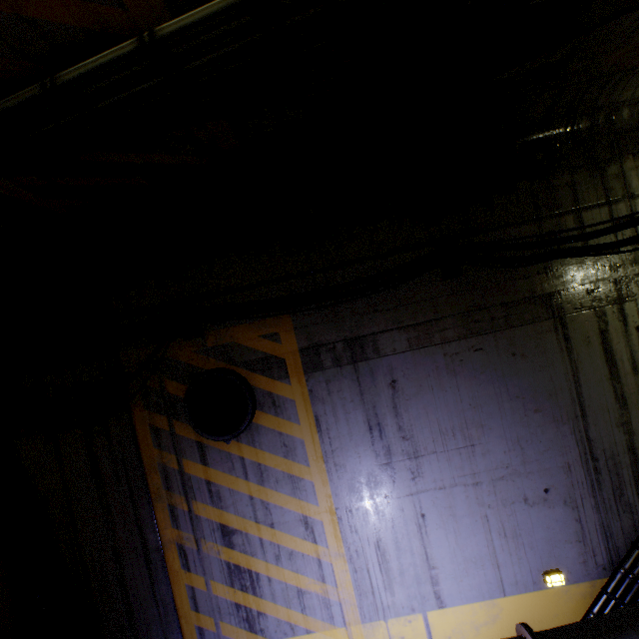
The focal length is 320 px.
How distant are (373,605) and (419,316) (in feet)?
11.0

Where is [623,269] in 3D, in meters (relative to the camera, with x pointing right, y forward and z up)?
(3.35, 3.52, 0.56)

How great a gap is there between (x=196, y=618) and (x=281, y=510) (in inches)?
64.5

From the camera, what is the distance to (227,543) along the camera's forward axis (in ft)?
12.2

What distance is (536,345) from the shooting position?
3.56 metres

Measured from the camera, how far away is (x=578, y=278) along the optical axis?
354 cm

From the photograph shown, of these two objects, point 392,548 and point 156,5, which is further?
point 392,548

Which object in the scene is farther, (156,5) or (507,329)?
(507,329)

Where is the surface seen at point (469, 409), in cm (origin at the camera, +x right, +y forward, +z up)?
(169, 360, -102)

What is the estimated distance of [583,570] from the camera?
3564 millimetres

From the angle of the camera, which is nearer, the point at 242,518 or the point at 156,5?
the point at 156,5

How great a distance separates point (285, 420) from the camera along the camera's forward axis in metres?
3.68

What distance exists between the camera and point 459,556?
142 inches

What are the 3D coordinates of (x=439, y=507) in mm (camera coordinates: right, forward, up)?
(1364, 3621, -2133)

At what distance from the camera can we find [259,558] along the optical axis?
371 centimetres

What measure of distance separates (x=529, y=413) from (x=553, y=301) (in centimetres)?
129

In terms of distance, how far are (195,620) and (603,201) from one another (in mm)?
6667

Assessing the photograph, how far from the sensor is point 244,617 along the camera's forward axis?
372 cm

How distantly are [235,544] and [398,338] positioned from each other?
3051 millimetres

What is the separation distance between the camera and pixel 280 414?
3.68 metres

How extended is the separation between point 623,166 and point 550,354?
2.21 meters
